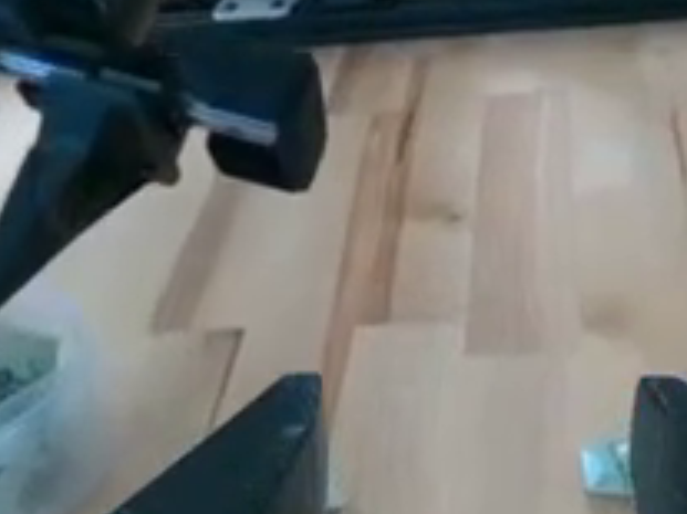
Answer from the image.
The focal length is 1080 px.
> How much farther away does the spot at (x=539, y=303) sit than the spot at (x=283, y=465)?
33.1 centimetres
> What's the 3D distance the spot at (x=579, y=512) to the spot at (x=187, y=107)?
17.1 centimetres
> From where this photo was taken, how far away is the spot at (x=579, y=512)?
32.8 centimetres
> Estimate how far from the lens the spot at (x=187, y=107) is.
32.2 centimetres
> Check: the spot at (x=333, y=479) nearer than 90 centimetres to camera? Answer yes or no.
yes
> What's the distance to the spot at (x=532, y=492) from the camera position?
33.7 centimetres
